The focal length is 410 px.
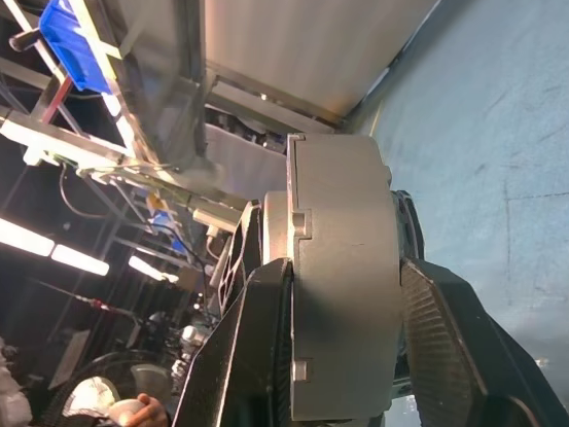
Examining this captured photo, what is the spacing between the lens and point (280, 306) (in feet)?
0.247

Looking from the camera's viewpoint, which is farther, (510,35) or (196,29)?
(196,29)

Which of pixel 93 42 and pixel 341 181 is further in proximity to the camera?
pixel 93 42

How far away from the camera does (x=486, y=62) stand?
1.265ft

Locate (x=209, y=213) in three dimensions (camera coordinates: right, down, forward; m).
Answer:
(-0.198, 0.001, 1.084)

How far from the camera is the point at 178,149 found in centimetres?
103.5

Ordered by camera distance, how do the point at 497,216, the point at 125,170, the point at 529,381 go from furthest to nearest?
the point at 125,170, the point at 497,216, the point at 529,381

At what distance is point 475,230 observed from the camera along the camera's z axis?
0.291 m

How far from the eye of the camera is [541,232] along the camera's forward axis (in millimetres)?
226

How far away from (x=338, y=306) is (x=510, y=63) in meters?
0.339

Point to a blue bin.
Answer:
[77, 38]

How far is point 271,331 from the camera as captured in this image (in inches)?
2.76

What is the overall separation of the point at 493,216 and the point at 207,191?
2.812ft

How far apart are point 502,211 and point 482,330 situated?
0.231m

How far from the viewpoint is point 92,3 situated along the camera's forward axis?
1.490 feet

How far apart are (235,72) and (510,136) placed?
2.926 feet

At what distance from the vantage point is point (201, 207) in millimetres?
1083

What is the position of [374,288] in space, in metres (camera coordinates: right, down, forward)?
(0.021, 0.017, 0.092)
